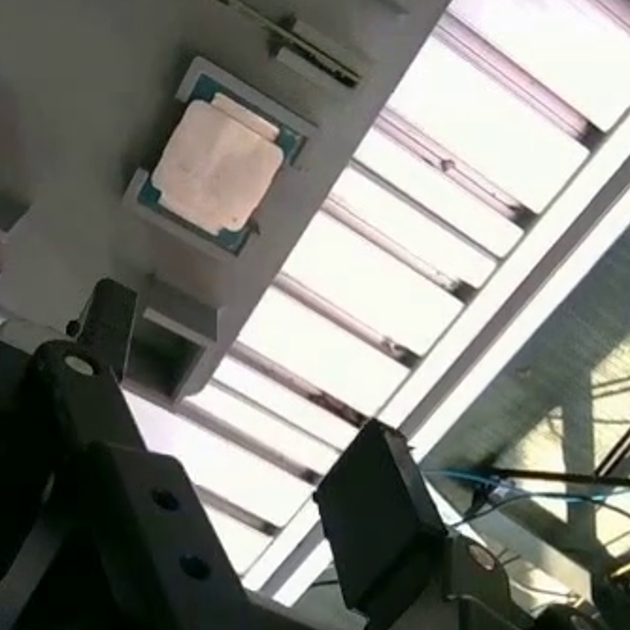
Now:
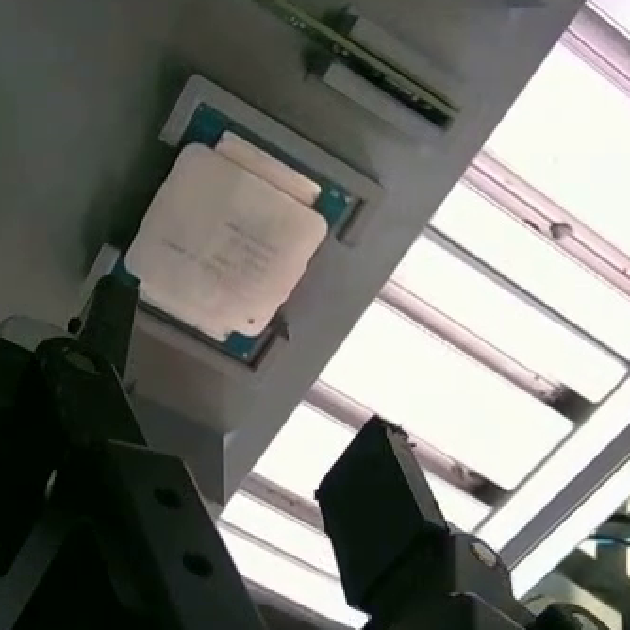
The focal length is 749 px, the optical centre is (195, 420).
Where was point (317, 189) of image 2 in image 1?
[277, 130]
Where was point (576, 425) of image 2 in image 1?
[465, 305]
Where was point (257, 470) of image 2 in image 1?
[240, 339]
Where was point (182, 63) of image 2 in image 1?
[189, 48]
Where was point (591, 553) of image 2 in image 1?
[562, 516]
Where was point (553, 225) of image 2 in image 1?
[442, 161]
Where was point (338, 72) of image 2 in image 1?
[287, 54]
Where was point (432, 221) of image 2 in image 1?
[355, 155]
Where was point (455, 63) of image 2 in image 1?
[364, 49]
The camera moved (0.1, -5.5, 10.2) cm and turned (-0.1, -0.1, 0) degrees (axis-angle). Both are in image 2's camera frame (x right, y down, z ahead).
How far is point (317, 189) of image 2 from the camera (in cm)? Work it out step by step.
In image 1: (277, 130)
Lens distortion: small
Without the rotation = (277, 130) rotated by (0.1, 0.1, 0) degrees = (278, 128)
Shift in y = 128 - 189 = -61 px
Pixels from centre = 128 - 420 = -292 px
Depth = (focal length * move down - pixels from centre * move ahead) / shift = (749 * (-5.5) - (-292) * 10.2) / (-61) = (-4119.5 - (-2978.4)) / (-61) = -1141.1 / (-61) = 18.7 cm
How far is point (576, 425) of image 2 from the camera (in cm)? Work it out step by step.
In image 1: (465, 305)
Lens distortion: small
Without the rotation = (465, 305) rotated by (0.1, 0.1, 0) degrees = (467, 304)
Shift in y = 304 - 425 = -121 px
Pixels from centre = 304 - 420 = -116 px
Depth = (focal length * move down - pixels from centre * move ahead) / shift = (749 * (-5.5) - (-116) * 10.2) / (-121) = (-4119.5 - (-1183.2)) / (-121) = -2936.3 / (-121) = 24.3 cm
